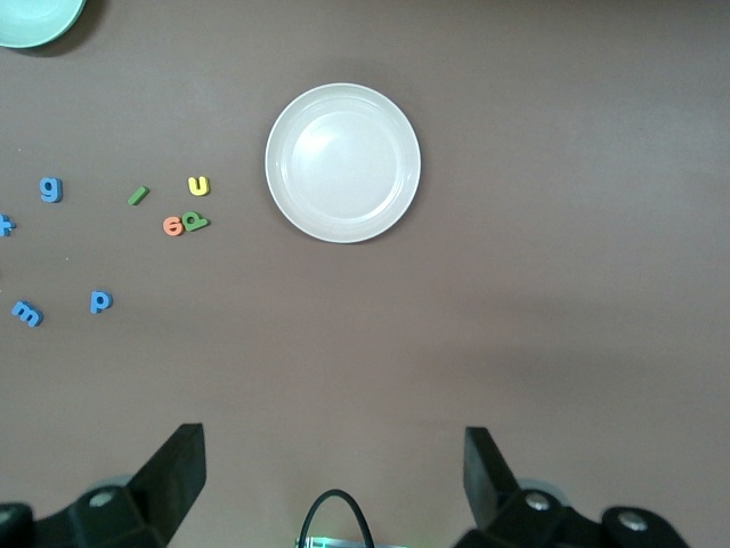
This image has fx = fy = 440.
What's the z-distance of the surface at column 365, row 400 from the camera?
About 65.4 cm.
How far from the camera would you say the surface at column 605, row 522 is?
About 9.8 cm.
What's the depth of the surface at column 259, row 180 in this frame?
About 59.5 cm.
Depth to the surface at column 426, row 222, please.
About 59.9 cm.
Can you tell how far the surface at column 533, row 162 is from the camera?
About 58.0 cm.
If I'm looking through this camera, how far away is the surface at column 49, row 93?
About 57.9 cm.
